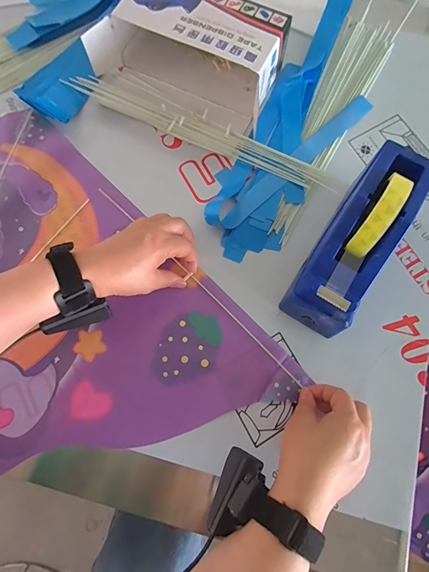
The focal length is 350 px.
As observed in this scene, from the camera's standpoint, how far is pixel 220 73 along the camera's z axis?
0.505 metres

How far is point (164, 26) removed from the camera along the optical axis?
428 mm

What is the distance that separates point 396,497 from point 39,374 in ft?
1.346

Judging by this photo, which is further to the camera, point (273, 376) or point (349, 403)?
point (273, 376)

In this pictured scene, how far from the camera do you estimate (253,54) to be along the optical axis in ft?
1.384

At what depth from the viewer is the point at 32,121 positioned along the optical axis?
0.480 m

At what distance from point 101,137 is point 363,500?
54.9cm

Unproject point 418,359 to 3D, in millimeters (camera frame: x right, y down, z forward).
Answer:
(236, 85, 401)

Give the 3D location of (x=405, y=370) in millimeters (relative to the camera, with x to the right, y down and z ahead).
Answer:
(220, 97, 396)

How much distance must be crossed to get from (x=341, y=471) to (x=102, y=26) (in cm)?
57.6

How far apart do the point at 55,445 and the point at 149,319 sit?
0.168m

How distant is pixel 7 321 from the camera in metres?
0.298

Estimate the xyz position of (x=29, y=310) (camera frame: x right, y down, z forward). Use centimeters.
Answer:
(-16.4, 2.1, 30.5)

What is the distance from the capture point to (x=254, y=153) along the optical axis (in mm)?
469

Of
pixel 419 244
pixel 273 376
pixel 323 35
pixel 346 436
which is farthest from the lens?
pixel 323 35

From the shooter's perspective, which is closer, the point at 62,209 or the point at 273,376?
the point at 273,376

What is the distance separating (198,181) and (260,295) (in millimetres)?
174

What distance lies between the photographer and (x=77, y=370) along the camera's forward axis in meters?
0.397

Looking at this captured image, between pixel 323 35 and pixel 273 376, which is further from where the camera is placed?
pixel 323 35

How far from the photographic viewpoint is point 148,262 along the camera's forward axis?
1.171 feet

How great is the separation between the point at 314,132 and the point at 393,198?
0.210 m

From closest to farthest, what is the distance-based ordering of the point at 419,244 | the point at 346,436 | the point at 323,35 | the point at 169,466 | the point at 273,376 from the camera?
the point at 346,436 → the point at 273,376 → the point at 419,244 → the point at 323,35 → the point at 169,466

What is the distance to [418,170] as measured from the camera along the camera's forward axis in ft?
1.171
